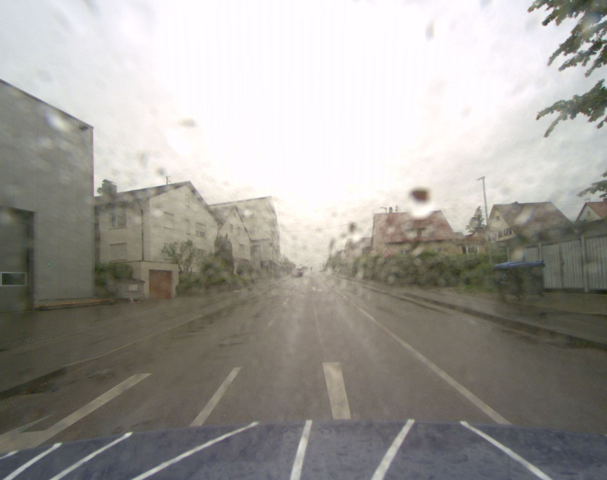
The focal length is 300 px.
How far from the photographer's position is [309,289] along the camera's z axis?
22525 millimetres

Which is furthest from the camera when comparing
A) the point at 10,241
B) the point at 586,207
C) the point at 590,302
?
the point at 586,207

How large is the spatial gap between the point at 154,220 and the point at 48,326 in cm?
1675

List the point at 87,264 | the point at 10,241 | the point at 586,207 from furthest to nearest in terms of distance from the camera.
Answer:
the point at 586,207 → the point at 87,264 → the point at 10,241

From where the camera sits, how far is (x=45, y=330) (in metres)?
9.12

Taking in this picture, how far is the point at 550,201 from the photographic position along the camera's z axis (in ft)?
157

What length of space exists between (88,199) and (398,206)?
4225 centimetres

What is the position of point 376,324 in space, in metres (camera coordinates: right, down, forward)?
(2.10, 2.44, 8.41)

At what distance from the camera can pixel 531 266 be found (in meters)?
9.70

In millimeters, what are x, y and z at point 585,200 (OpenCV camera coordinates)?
(7077, -972, 7521)

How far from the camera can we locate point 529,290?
938cm

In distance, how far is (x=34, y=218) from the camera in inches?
619

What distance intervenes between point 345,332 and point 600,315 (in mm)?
6404

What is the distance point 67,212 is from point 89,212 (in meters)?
1.28

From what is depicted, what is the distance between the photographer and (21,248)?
603 inches

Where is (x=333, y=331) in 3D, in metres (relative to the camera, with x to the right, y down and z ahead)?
(0.78, 2.41, 7.65)

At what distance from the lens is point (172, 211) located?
27848 millimetres

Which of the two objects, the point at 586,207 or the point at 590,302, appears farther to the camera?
the point at 586,207

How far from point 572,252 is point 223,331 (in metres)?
11.7

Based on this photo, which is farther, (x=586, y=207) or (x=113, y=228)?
(x=586, y=207)

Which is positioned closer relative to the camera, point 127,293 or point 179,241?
point 127,293

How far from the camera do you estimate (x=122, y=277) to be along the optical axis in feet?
65.6

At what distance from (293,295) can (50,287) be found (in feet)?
42.1
